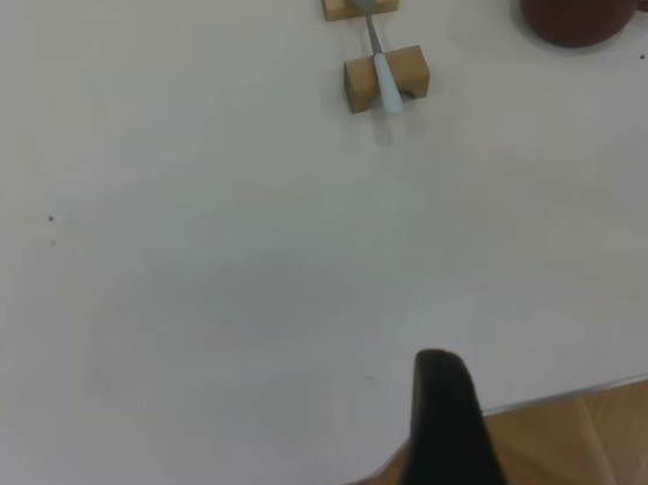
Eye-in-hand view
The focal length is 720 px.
**Question:** For the spot at pixel (379, 236) and the spot at pixel (230, 11), whose distance to the camera is larger?
**Answer:** The spot at pixel (230, 11)

**Question:** The spot at pixel (408, 381) and the spot at pixel (33, 25): which is further from the camera?
**Answer:** The spot at pixel (33, 25)

**Question:** For this image, determine the depth of the spot at pixel (632, 143).
**Answer:** 54.3 centimeters

